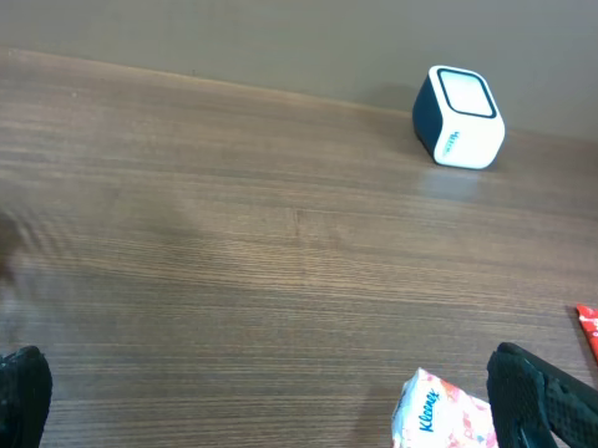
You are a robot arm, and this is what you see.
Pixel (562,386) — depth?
About 7.5 centimetres
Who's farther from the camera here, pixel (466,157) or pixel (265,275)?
Pixel (466,157)
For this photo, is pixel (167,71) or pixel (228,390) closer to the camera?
Pixel (228,390)
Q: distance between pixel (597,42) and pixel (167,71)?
About 62.6 centimetres
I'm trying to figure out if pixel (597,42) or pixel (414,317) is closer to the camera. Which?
Pixel (414,317)
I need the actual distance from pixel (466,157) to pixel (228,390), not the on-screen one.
About 42.6 centimetres
